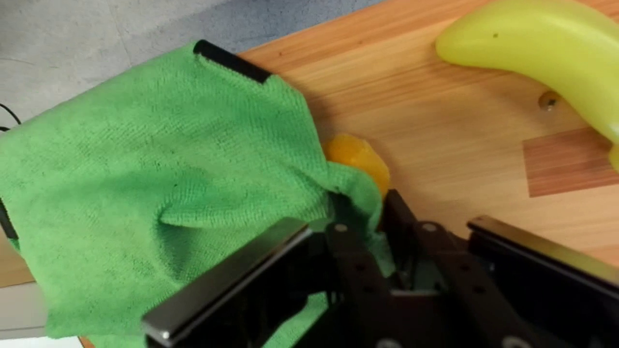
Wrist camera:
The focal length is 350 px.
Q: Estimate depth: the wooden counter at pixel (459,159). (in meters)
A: 0.184 meters
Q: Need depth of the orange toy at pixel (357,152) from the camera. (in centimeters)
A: 17.4 centimeters
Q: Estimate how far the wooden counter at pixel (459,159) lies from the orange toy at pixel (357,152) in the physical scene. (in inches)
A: 2.2 inches
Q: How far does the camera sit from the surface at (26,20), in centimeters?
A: 85.8 centimeters
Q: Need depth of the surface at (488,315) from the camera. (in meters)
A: 0.077 meters
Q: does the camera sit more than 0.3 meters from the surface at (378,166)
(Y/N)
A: N
